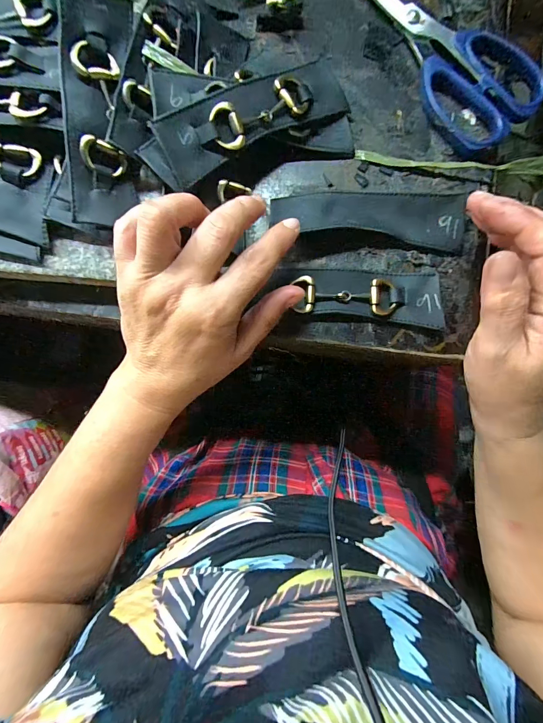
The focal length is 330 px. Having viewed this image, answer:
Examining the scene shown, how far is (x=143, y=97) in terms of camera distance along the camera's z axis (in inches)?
8.08

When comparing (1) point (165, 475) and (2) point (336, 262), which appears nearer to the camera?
(2) point (336, 262)

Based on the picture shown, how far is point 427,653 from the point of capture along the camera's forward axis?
0.176 m

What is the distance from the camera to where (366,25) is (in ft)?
0.821

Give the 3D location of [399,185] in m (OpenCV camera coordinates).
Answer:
(0.093, -0.128, 0.242)

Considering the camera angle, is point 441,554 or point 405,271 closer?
point 405,271

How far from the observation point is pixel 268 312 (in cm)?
20.9

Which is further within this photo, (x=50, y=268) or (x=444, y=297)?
(x=444, y=297)

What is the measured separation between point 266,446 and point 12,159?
0.984 feet

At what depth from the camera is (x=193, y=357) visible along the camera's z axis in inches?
7.85

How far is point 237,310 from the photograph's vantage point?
0.190m

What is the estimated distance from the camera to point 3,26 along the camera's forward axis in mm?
193

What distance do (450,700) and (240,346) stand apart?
208 mm

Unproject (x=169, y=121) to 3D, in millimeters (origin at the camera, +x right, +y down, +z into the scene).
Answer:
(-60, -142, 197)

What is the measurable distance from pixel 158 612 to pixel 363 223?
10.98 inches

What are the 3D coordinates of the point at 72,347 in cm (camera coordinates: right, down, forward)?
(-26.9, -1.9, 45.0)

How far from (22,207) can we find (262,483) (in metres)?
0.273

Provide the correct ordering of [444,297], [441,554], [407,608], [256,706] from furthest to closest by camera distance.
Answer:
[441,554], [444,297], [407,608], [256,706]

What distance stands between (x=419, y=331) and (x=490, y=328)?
2.08 inches

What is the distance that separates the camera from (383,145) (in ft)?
0.798

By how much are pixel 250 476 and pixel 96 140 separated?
27.8 cm

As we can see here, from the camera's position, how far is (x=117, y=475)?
0.236 metres

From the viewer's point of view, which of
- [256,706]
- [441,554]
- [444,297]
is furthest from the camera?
[441,554]
